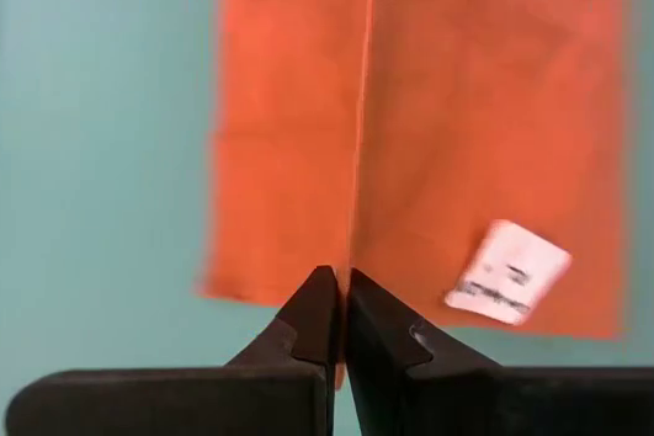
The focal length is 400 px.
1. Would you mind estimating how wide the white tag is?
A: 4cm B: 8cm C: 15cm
A: 4cm
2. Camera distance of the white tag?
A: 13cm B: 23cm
B: 23cm
